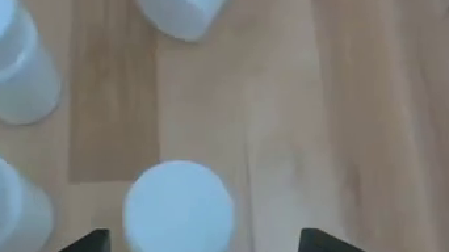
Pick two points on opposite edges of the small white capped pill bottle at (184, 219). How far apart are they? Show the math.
Physical size ≈ 3.6 cm
Opposite edges: (124, 219), (235, 219)
Apparent size = 235 - 124 = 111 px
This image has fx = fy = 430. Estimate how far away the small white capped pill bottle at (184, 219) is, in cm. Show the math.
Distance from the camera = focal length * physical size / apparent size = 430 * 3.6 / 111 = 13.9 cm
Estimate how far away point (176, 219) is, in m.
0.138
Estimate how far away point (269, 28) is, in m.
0.234
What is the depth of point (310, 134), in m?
0.218
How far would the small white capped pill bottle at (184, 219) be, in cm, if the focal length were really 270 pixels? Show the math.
Distance from the camera = focal length * physical size / apparent size = 270 * 3.6 / 111 = 8.8 cm
